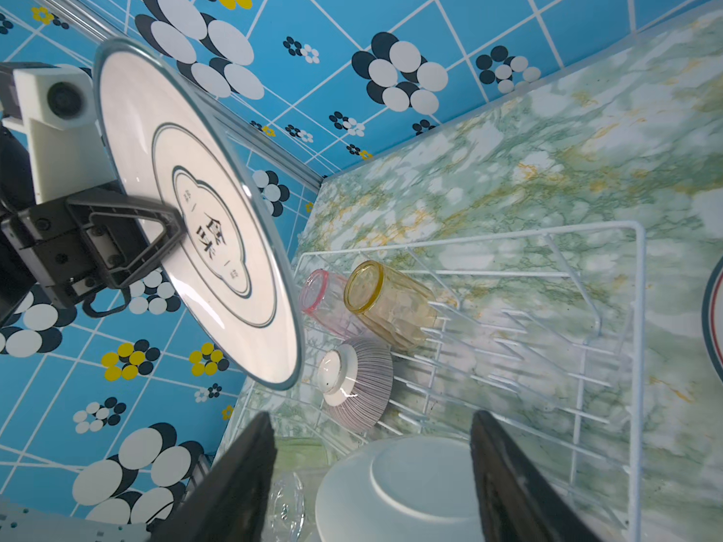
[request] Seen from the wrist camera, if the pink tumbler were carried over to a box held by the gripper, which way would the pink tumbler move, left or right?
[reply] right
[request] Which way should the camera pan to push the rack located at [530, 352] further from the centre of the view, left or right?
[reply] left
